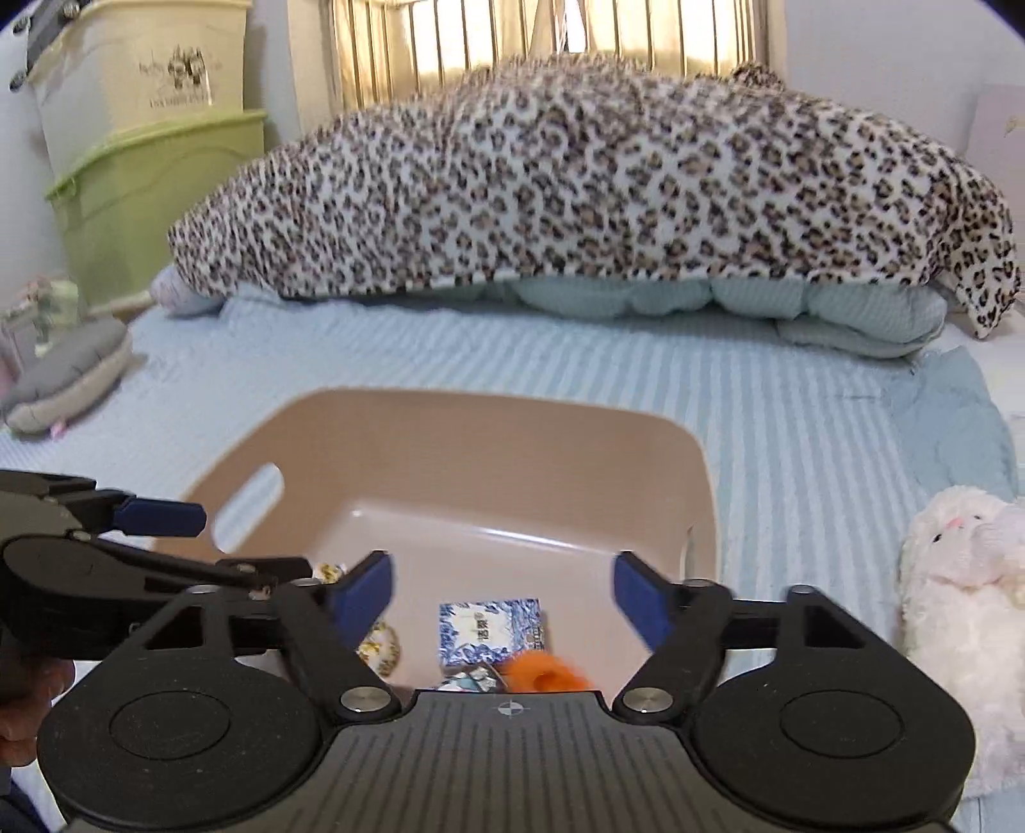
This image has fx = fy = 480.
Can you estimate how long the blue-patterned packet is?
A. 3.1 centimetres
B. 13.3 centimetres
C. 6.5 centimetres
C. 6.5 centimetres
